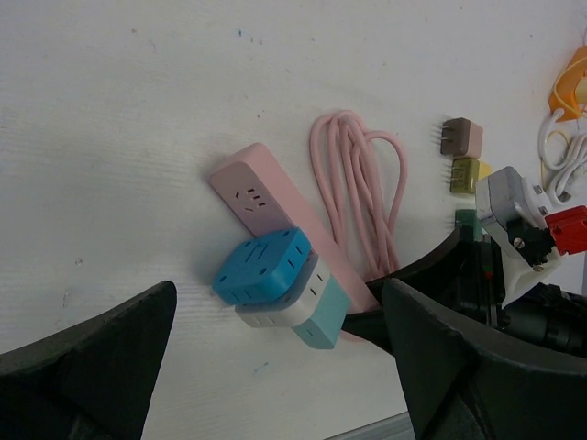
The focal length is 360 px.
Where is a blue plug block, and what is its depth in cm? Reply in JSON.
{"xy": [263, 266], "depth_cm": 23.0}
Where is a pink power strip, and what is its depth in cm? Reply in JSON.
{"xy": [249, 181], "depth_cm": 24.1}
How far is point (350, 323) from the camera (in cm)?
29.6
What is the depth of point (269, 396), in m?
0.305
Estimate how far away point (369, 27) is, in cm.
34.3
